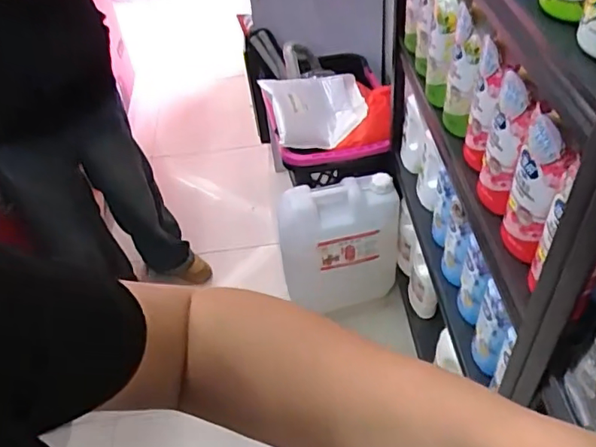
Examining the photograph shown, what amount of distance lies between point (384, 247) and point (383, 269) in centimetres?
12.8

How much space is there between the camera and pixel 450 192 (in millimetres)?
1191

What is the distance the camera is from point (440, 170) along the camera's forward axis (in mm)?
1241

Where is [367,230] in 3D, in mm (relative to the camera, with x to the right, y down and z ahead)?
(200, 21, 1573)

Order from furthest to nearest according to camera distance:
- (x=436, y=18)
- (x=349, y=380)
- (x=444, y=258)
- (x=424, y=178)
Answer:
(x=424, y=178)
(x=444, y=258)
(x=436, y=18)
(x=349, y=380)

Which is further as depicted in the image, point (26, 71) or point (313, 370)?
point (26, 71)

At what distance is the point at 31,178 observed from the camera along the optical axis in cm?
143.0

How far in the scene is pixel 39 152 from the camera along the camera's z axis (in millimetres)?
1426

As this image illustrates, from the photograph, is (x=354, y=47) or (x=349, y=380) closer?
(x=349, y=380)

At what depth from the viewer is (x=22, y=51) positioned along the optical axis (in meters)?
1.30

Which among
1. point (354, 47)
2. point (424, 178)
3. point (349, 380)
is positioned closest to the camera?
point (349, 380)

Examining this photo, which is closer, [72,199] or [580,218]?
[580,218]

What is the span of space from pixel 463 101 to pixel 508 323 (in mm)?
409

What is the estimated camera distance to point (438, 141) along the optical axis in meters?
1.22

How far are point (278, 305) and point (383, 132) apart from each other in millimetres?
1377

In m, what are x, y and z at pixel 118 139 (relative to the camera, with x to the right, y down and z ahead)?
(-0.472, -0.221, 1.521)

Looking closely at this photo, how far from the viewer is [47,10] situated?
50.61 inches

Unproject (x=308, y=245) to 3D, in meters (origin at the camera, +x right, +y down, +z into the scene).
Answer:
(0.034, 0.065, 1.607)

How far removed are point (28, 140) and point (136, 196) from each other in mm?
323

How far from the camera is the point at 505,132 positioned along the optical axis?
79.7cm

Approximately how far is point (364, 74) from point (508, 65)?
132.9cm

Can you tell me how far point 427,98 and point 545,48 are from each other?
515 millimetres

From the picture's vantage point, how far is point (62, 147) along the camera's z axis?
1438 mm
